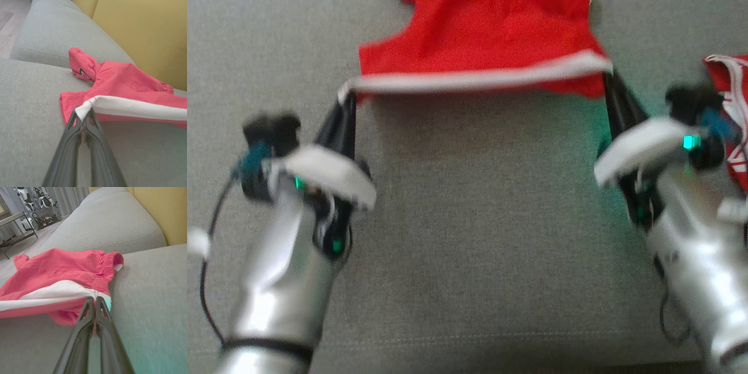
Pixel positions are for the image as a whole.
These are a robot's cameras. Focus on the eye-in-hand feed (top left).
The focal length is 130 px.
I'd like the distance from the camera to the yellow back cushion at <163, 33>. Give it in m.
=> roughly 0.598 m
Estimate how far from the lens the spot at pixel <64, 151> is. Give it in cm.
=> roughly 6.2 cm
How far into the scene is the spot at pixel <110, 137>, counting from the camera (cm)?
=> roughly 18.5 cm
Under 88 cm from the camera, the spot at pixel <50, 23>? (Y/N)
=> Y
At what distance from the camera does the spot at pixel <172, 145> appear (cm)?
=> roughly 21.9 cm
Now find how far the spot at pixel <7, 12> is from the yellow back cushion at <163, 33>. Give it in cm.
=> roughly 207.1 cm
